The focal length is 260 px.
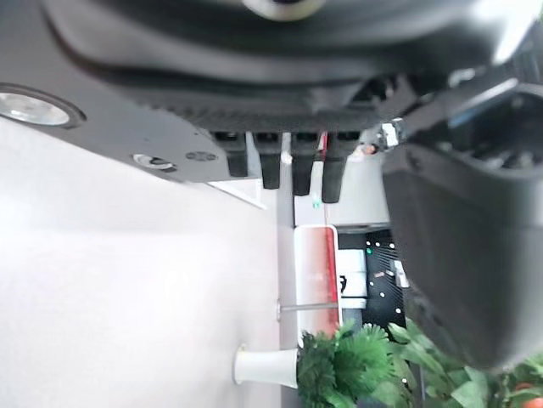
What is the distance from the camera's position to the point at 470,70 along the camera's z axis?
0.050 meters

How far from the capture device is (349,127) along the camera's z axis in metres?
0.067

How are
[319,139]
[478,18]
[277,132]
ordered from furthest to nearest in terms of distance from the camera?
1. [319,139]
2. [277,132]
3. [478,18]

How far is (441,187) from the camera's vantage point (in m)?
0.061

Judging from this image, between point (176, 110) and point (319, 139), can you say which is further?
point (319, 139)

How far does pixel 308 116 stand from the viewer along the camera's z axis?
64mm

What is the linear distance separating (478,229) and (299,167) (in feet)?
0.293

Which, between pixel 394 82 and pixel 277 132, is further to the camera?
pixel 277 132

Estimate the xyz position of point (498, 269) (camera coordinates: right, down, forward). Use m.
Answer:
(0.050, 0.014, 0.060)

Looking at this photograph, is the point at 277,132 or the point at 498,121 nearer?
the point at 498,121

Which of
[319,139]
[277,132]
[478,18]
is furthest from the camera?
[319,139]

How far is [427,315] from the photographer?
0.086 meters

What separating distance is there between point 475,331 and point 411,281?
0.80 inches

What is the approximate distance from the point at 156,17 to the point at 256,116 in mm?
28

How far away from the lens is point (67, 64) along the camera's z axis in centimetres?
41.9

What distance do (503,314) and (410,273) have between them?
0.080ft

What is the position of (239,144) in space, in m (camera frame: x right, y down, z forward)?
(-0.019, -0.030, 0.114)

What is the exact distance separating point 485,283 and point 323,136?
3.11 inches

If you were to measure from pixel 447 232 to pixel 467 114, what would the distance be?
2.8 centimetres

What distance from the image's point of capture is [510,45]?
0.045 metres

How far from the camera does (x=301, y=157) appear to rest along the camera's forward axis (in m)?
0.127

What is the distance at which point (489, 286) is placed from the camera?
64mm

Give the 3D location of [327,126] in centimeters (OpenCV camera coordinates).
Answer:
(1.1, -2.2, 6.8)
